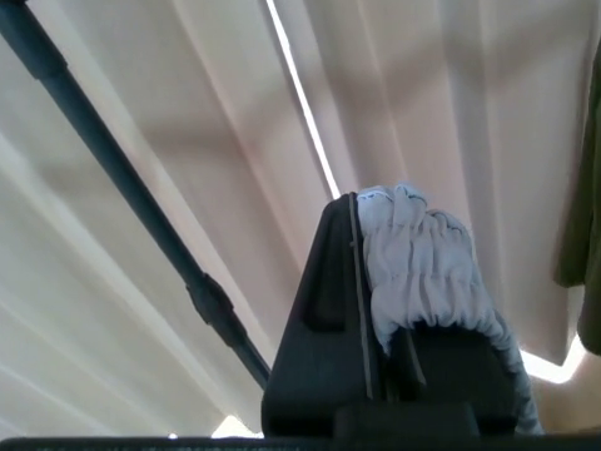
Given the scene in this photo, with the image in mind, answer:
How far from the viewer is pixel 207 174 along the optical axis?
63.4cm

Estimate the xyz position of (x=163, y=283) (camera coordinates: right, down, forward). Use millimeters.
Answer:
(-249, 106, 769)

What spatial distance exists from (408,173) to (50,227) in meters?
0.608

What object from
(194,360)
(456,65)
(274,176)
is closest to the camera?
(456,65)

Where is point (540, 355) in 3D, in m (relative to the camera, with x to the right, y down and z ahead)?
(0.606, 0.329, 0.996)

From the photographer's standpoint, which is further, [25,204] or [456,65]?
[25,204]

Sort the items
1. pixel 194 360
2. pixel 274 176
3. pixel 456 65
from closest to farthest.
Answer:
pixel 456 65, pixel 274 176, pixel 194 360

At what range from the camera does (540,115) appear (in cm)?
60.0

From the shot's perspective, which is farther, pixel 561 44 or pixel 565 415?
pixel 565 415

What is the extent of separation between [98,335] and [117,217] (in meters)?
0.349

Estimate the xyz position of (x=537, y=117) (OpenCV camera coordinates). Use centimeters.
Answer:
(36.2, -16.6, 60.3)

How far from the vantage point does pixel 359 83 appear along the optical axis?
1.866 ft

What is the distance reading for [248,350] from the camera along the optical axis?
469mm

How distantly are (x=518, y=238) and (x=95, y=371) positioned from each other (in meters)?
0.939

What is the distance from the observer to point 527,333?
959 mm

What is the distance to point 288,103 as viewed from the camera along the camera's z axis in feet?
1.809

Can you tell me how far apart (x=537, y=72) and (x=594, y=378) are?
2.677 ft

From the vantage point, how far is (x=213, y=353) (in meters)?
0.911

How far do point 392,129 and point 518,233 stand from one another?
34.8 centimetres

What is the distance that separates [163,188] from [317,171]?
0.727ft

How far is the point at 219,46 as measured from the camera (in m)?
0.542

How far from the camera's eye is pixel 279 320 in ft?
2.764

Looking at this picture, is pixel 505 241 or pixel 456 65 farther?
pixel 505 241
